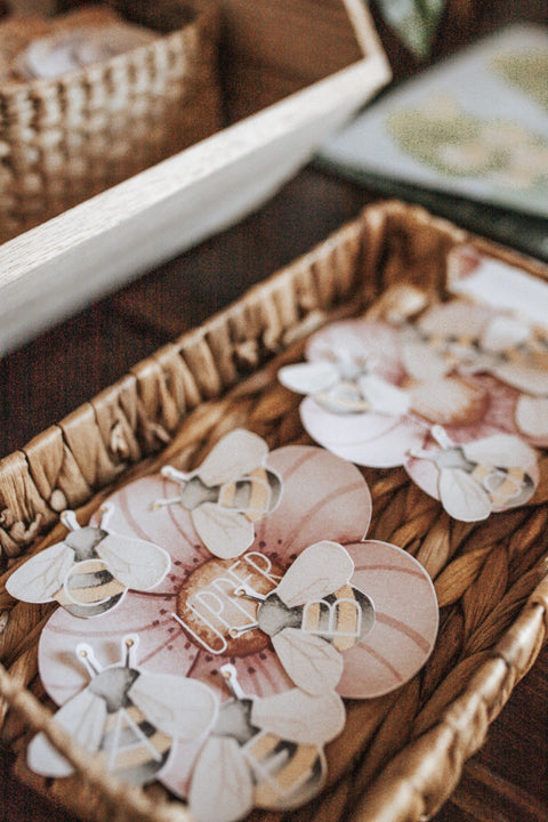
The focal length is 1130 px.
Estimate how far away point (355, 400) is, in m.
0.43
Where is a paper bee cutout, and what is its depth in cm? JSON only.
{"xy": [126, 717], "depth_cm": 33.8}
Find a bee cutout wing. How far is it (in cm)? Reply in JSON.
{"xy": [300, 716], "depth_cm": 34.0}
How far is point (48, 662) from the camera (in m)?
0.35
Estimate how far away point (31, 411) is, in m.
0.44
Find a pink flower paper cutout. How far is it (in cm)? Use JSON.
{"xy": [217, 607], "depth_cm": 36.6}
